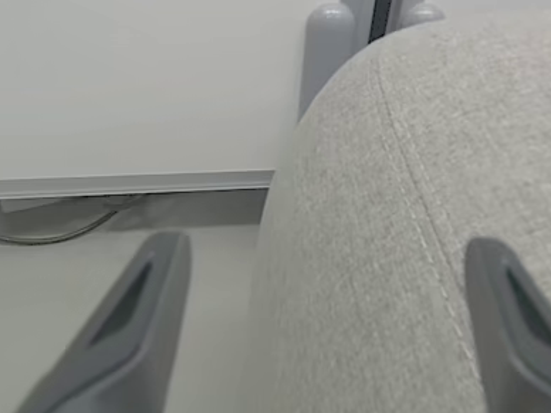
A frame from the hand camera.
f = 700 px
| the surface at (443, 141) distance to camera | 21.7 centimetres |
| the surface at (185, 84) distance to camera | 57.7 centimetres |
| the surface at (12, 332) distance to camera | 58.1 centimetres |
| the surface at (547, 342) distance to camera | 8.2 centimetres |
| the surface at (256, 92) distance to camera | 59.3 centimetres |
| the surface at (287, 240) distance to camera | 27.0 centimetres |
